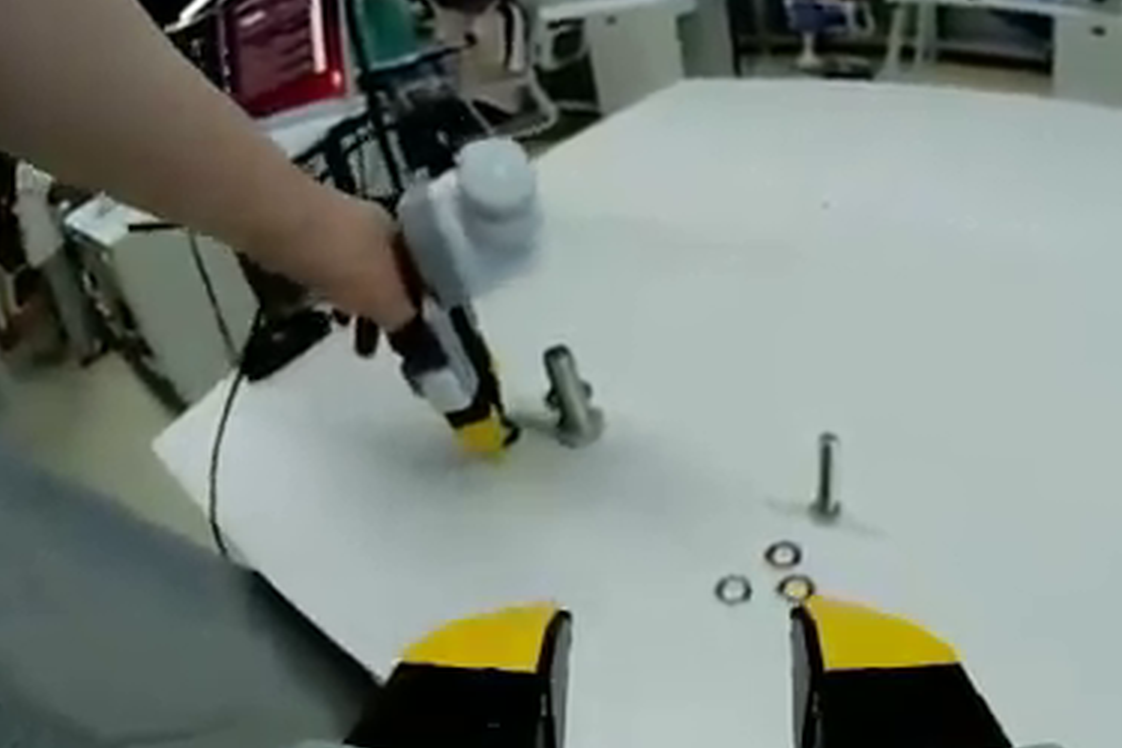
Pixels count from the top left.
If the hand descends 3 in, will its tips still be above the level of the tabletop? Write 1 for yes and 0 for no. 1.
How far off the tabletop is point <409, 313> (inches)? It's 5 in up.
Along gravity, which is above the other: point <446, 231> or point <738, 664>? Point <446, 231> is higher.
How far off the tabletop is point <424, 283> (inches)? Its height is 6 in.
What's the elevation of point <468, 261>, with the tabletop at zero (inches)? Its height is 6 in.
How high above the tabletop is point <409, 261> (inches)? It's 6 in up.
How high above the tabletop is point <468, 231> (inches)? Its height is 7 in.
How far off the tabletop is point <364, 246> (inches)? Its height is 7 in.
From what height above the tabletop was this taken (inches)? The camera is at 11 in.
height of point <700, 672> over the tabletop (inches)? It's 0 in up.
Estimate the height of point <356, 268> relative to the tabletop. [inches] It's 7 in up.
